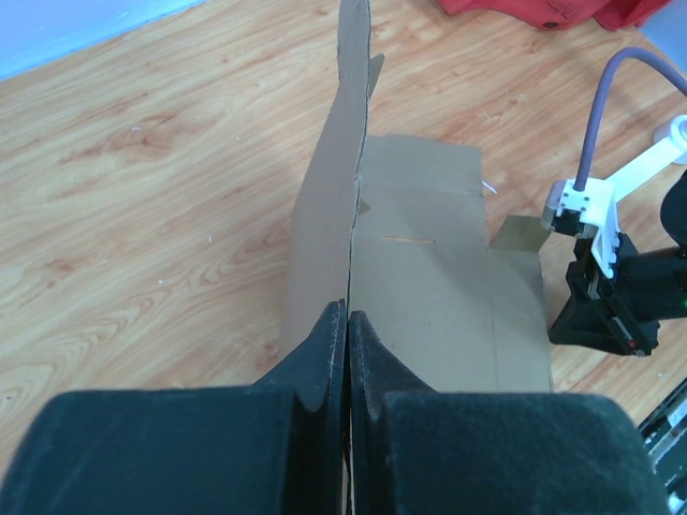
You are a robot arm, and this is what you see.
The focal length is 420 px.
Question: Can you see whether pixel (x=19, y=266) or pixel (x=522, y=162) is farther from the camera?
Answer: Pixel (x=522, y=162)

Question: Please verify whether the lens is less than 30 centimeters from pixel (x=653, y=359).
Answer: No

Question: What is the depth value of pixel (x=183, y=467)? A rough figure will do.
Answer: About 3 centimeters

Question: please estimate depth for pixel (x=147, y=363)
A rough figure will do.
Answer: About 39 centimeters

Question: Need depth of pixel (x=443, y=369) from the camera. A rough figure will do.
Answer: About 42 centimeters

Question: Pixel (x=593, y=208) is how far from the camera? A rough figure will do.
Answer: About 31 centimeters

Question: Could you tell me how far apart pixel (x=147, y=363) and pixel (x=593, y=208) really are? A rough figure will do.
Answer: About 41 centimeters

